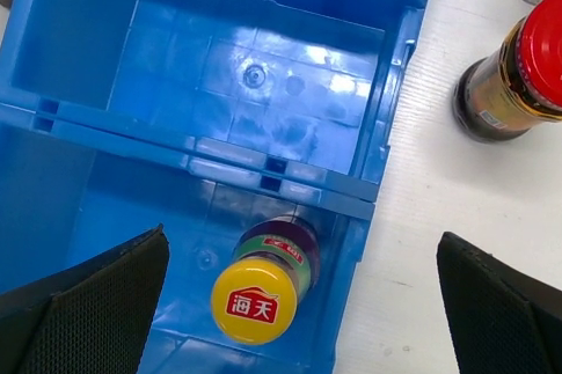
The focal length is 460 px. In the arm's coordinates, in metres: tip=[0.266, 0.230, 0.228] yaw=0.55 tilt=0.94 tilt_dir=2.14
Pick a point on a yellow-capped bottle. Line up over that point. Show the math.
Yellow-capped bottle: pixel (258, 292)
Where the gripper would land: (315, 228)
Error right in the image ≈ -0.018 m
Error up in the image ≈ -0.021 m
Image right, in the arm's axes = (cos(yaw), sin(yaw)) = (cos(0.55), sin(0.55)) = (0.853, 0.523)
Image up, in the arm's axes = (-sin(yaw), cos(yaw)) = (-0.523, 0.853)
Move = error right × image right + error up × image up = -0.018 × (0.853, 0.523) + (-0.021) × (-0.523, 0.853) = (-0.004, -0.027) m
New position = tip + move = (0.266, 0.230) + (-0.004, -0.027) = (0.262, 0.203) m
Length of the move = √((-0.004)² + (-0.027)²) = 0.027 m
Lined up before the move (within 0.02 m)? 0.027 ≥ 0.02, so no
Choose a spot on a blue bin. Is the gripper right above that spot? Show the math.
Blue bin: pixel (243, 37)
Where the gripper would land: (315, 228)
Error right in the image ≈ -0.063 m
Error up in the image ≈ 0.152 m
Image right, in the arm's axes = (cos(yaw), sin(yaw)) = (cos(0.55), sin(0.55)) = (0.853, 0.523)
Image up, in the arm's axes = (-sin(yaw), cos(yaw)) = (-0.523, 0.853)
Move = error right × image right + error up × image up = -0.063 × (0.853, 0.523) + 0.152 × (-0.523, 0.853) = (-0.133, 0.097) m
New position = tip + move = (0.266, 0.230) + (-0.133, 0.097) = (0.133, 0.327) m
Length of the move = √((-0.133)² + 0.097²) = 0.165 m
Lined up (within 0.02 m)? 0.165 ≥ 0.02, so no
